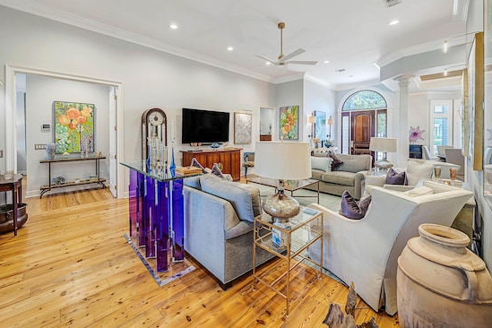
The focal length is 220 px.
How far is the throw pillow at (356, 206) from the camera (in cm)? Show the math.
Endpoints: (341, 197), (370, 202)
Actual size ≈ 26.5 cm
Size in the image = sqrt((370 - 341)^2 + (202 - 197)^2) = 29 px
Depth = focal length * actual size / size in the image = 220 * 26.5 / 29 = 201.0 cm
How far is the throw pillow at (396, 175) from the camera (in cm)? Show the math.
Endpoints: (385, 176), (406, 176)
Actual size ≈ 28.1 cm
Size in the image = 406 - 385 = 21 px
Depth = focal length * actual size / size in the image = 220 * 28.1 / 21 = 294.4 cm
